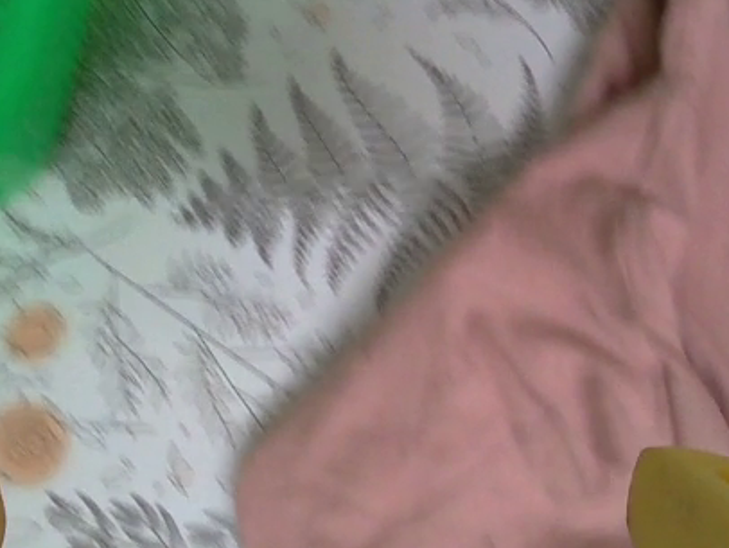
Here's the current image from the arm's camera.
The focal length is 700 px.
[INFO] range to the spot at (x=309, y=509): 24 centimeters
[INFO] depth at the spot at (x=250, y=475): 24 centimeters
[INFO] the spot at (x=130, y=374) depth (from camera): 25 centimeters
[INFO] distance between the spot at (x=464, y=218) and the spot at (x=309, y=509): 12 centimeters
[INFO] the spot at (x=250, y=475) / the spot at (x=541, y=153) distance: 15 centimeters
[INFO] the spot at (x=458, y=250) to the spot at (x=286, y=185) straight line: 7 centimeters
